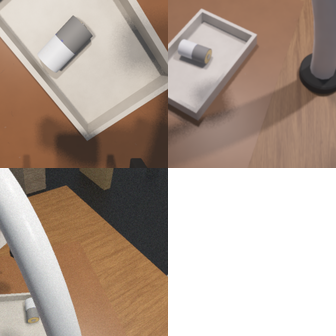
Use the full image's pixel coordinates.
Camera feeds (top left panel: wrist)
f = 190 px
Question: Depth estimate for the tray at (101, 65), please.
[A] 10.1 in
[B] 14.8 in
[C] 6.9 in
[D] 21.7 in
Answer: [A]

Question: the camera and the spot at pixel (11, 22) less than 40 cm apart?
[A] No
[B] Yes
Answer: [B]

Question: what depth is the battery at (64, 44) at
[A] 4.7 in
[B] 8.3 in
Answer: [B]

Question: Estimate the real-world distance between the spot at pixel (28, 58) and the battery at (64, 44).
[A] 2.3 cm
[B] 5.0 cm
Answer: [B]

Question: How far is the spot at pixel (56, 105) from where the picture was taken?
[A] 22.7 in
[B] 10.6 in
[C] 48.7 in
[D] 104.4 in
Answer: [B]

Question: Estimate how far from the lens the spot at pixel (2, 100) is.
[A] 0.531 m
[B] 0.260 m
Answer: [B]

